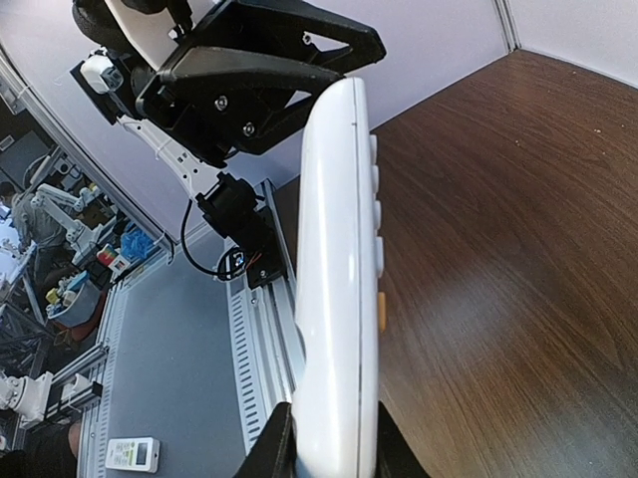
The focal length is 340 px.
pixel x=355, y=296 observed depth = 0.070 meters
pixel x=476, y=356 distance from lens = 0.305 meters
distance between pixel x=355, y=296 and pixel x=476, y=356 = 0.297 meters
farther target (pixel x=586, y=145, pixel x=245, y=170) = pixel x=245, y=170
